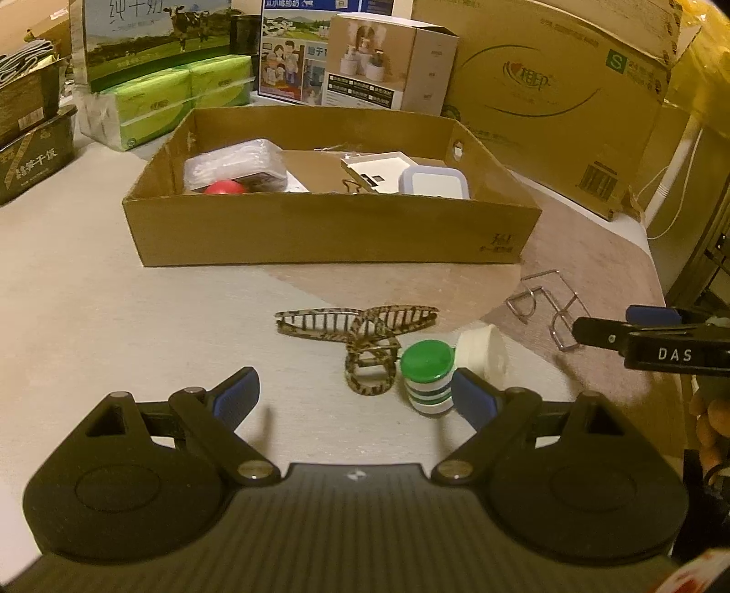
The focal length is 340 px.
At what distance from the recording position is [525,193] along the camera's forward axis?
271 millimetres

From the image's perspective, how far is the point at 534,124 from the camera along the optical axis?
1.320 ft

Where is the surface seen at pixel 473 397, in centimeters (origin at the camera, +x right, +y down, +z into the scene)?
(4.2, 3.8, 11.2)

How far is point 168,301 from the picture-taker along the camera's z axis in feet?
0.716

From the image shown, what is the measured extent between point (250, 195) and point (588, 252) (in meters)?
0.376

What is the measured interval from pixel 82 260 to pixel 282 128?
0.267 meters

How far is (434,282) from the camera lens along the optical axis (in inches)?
10.49

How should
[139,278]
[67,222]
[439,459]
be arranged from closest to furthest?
[439,459], [139,278], [67,222]

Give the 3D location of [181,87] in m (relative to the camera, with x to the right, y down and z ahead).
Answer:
(-0.259, -0.300, 0.392)

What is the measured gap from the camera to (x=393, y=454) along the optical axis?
0.558ft

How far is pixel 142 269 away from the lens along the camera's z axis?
23.5cm

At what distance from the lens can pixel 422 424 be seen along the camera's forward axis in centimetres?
18.4

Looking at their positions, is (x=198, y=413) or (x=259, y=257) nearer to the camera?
(x=198, y=413)

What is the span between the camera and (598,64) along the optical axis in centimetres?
29.0

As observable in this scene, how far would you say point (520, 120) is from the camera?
41.1 centimetres

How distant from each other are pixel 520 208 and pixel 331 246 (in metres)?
0.156

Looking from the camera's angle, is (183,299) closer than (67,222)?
Yes

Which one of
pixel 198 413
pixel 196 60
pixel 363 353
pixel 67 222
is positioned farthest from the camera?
pixel 196 60

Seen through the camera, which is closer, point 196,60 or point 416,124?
point 416,124

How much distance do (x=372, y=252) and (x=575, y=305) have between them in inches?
7.86

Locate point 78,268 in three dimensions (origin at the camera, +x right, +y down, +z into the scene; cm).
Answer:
(-24.3, -1.8, 22.4)

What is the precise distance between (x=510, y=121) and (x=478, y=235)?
286 millimetres

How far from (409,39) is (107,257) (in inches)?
15.18
